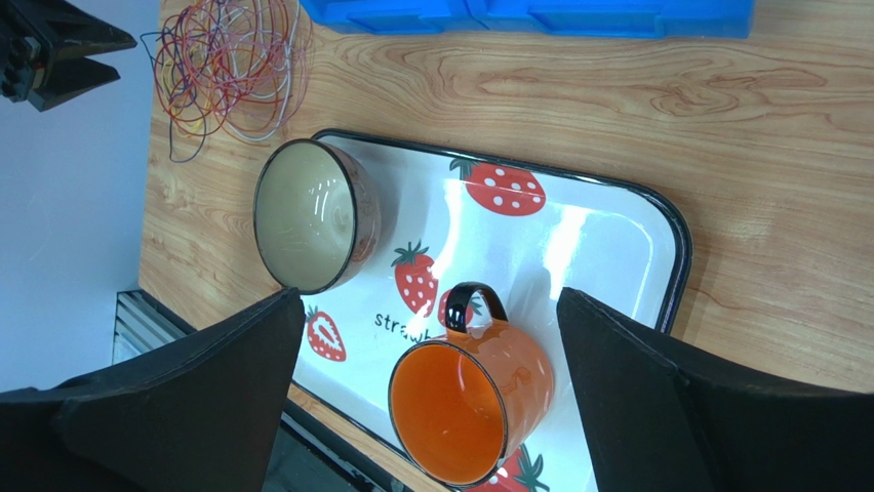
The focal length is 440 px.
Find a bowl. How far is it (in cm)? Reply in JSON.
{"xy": [317, 199], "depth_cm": 41.5}
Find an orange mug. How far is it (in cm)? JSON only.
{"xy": [472, 383], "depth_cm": 34.5}
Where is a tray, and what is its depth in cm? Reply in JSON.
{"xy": [587, 235], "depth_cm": 29.7}
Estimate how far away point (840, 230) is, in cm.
22.8
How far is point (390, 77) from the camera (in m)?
0.394
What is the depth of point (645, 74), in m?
0.277
